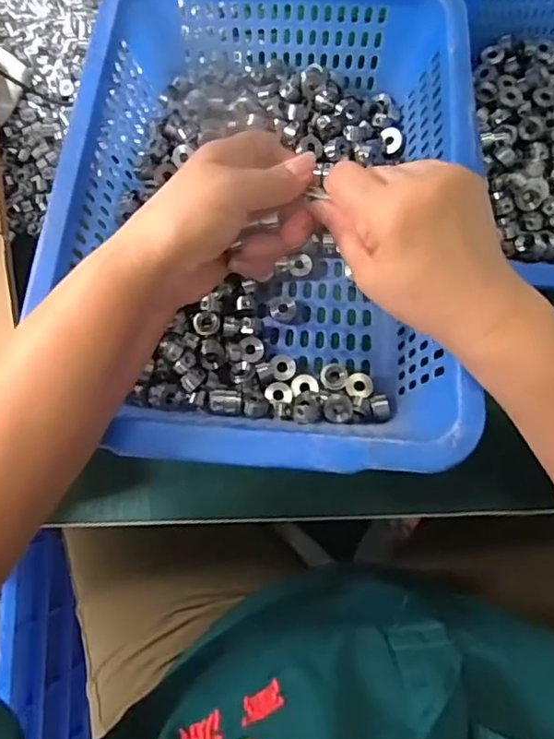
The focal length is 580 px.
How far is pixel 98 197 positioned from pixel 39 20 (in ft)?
0.783

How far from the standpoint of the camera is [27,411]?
27.6 cm

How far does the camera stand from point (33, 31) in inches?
19.01

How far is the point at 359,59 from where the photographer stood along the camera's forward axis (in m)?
0.453

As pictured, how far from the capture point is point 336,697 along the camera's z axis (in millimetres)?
239

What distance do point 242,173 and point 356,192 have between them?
0.203 feet

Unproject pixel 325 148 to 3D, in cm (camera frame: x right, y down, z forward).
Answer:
(3.9, -17.5, 43.6)

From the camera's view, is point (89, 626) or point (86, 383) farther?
point (89, 626)

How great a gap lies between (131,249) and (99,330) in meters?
0.044

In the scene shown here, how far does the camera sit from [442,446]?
12.69 inches

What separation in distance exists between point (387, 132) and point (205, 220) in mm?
235

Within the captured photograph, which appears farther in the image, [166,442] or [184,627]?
[184,627]

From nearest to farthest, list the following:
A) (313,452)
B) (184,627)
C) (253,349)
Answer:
(313,452) < (253,349) < (184,627)

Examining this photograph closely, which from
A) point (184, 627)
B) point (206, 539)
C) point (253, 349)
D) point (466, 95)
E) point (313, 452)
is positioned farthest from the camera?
point (206, 539)

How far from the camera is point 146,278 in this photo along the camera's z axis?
0.287 m

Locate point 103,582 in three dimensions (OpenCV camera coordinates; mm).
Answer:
(-168, 201, 589)

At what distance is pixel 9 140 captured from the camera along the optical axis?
18.65 inches

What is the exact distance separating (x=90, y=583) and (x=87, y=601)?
1.6 centimetres

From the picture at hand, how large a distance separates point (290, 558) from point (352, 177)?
0.450 m

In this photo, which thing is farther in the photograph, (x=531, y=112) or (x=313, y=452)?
(x=531, y=112)

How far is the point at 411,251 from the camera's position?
0.286 metres

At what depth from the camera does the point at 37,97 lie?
47.3 centimetres

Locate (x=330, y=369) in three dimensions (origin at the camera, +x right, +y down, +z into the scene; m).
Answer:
(0.039, -0.002, 0.434)
